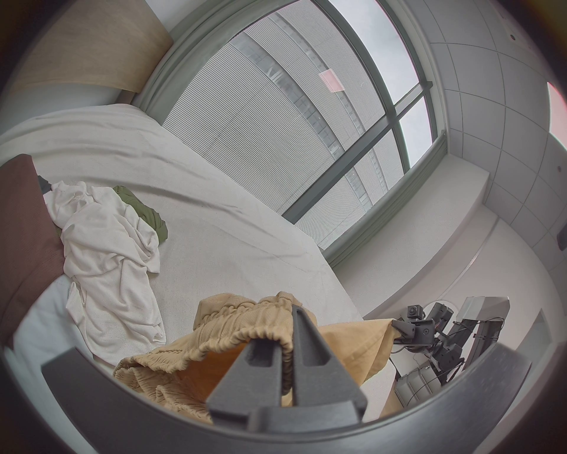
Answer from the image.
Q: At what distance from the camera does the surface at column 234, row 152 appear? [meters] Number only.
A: 1.056
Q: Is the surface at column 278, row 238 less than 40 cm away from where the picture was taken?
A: No
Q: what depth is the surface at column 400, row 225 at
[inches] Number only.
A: 65.4
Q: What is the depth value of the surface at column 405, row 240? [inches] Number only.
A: 61.1
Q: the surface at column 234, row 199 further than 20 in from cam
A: Yes
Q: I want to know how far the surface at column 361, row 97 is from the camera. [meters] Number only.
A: 1.046
